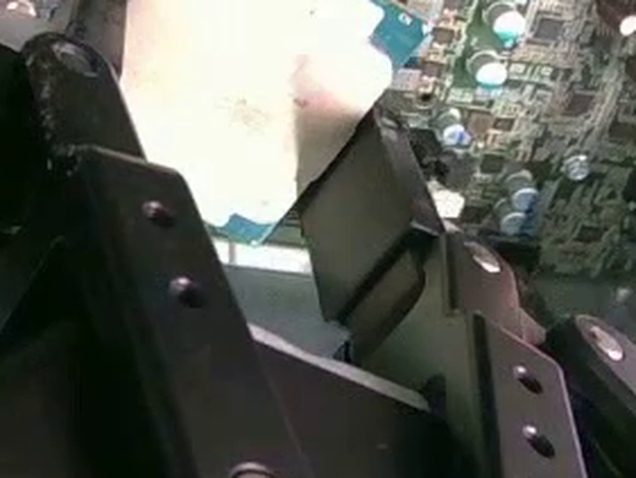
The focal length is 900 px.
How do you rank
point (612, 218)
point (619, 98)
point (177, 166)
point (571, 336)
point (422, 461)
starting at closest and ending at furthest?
point (422, 461) < point (571, 336) < point (177, 166) < point (619, 98) < point (612, 218)

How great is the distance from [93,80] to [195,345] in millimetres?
46

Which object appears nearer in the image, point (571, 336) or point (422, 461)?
point (422, 461)

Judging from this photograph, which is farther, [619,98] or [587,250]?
[587,250]

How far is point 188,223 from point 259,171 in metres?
0.066

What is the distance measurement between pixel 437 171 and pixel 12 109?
170 mm

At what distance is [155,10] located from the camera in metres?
0.132

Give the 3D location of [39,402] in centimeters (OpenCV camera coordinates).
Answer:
(-2.2, 1.3, 7.1)

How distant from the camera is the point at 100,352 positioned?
75 mm

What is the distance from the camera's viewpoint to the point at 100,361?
0.246 feet

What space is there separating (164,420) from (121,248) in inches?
0.73

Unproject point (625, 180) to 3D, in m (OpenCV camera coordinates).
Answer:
(0.091, -0.019, 0.285)

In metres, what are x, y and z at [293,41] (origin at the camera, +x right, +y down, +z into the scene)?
(-0.004, -0.031, 0.140)

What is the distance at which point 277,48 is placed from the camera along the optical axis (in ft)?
0.461

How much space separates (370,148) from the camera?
0.146 metres

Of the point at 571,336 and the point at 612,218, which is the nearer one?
the point at 571,336

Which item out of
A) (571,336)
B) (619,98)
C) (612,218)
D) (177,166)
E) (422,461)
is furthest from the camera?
(612,218)

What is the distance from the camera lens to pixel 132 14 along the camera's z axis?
13.2 cm

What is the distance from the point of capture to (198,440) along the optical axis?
6.5cm

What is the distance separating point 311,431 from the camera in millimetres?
86

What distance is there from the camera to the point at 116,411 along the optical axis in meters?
0.071

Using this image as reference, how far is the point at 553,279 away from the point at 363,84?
0.179 meters

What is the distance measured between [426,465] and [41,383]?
3.9 cm
